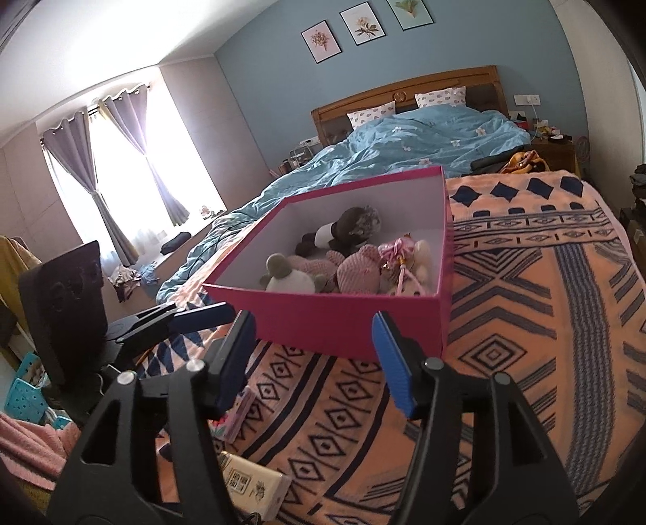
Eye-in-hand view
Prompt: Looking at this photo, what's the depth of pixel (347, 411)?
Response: Around 7.9 in

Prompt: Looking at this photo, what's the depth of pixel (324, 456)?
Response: Around 6.6 in

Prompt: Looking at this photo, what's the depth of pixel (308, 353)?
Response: Around 11.1 in

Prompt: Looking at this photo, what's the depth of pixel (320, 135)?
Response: Around 88.3 in

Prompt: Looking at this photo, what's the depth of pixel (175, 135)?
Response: Around 84.4 in

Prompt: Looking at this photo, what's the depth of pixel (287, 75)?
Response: Around 80.8 in

